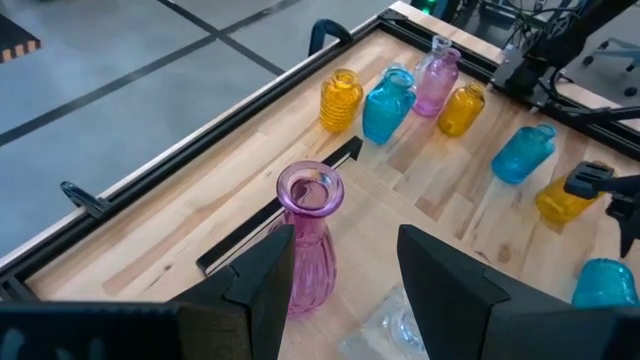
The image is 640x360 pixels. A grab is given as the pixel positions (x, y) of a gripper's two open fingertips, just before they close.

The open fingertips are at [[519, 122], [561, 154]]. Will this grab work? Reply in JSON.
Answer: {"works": false, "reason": "slips"}

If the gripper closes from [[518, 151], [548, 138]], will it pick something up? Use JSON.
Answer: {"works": true}

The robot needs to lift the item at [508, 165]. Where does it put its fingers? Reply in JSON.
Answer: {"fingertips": [[512, 126], [555, 159]]}

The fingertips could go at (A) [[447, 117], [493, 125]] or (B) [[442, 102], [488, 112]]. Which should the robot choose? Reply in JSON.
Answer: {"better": "B", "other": "misses"}

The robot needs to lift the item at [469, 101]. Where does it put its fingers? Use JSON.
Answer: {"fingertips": [[443, 103], [486, 106]]}

